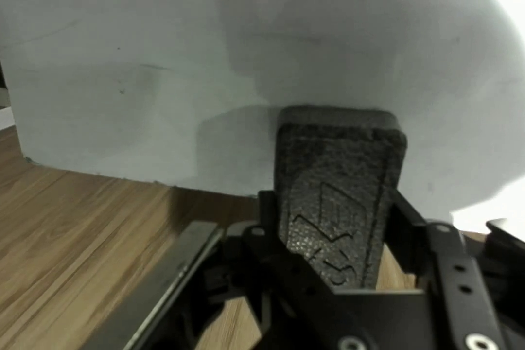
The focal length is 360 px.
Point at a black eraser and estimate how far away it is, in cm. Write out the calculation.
Location: (341, 156)
Endpoints: (275, 193), (391, 201)
Apparent size = sqrt((391 - 275)^2 + (201 - 193)^2) = 116 px
Real size: about 4.3 cm
Depth = focal length * real size / apparent size = 360 * 4.3 / 116 = 13.3 cm
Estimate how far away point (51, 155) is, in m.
0.218
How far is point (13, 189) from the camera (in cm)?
72.0
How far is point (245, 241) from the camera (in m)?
0.118
